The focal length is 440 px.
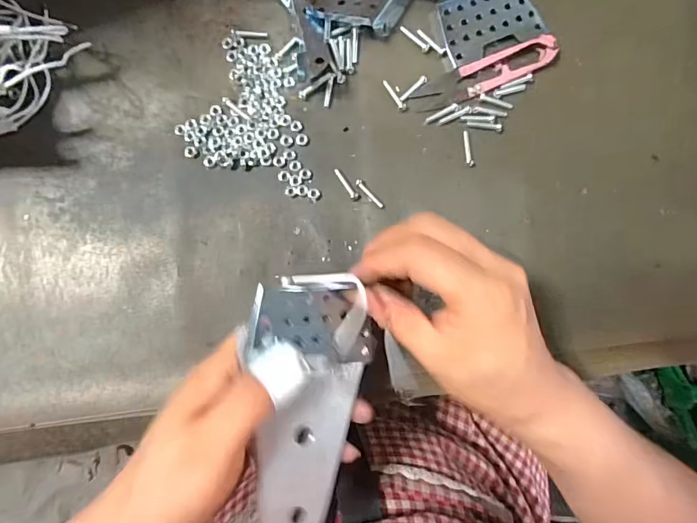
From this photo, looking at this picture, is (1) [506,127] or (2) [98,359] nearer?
(2) [98,359]

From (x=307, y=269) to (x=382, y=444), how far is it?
0.148m

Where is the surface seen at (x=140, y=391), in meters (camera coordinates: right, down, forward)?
(-0.123, 0.077, 0.262)

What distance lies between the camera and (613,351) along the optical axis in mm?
297

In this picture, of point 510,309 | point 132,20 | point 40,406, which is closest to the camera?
point 510,309

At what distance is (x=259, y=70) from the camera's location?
28.1 centimetres

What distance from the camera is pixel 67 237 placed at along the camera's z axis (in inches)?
10.37

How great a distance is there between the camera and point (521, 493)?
0.376 metres

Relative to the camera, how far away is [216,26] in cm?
28.3

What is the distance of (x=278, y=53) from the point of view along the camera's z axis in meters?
0.283

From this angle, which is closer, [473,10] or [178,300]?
[178,300]

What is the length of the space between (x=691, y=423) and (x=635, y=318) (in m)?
0.783

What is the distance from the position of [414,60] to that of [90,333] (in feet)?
0.870

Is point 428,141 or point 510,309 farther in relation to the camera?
point 428,141

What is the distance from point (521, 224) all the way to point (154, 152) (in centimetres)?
23.7

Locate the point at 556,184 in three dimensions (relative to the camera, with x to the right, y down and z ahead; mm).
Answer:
(139, -51, 296)

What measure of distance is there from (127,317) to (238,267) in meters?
0.071

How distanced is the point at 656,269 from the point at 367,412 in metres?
0.224

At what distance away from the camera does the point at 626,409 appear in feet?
2.820

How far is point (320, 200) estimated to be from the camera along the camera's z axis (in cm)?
28.0

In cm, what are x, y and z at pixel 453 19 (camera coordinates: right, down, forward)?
(6.9, -16.0, 29.4)

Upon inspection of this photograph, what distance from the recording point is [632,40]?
31.2cm

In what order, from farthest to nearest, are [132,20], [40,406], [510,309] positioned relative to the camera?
[132,20] → [40,406] → [510,309]
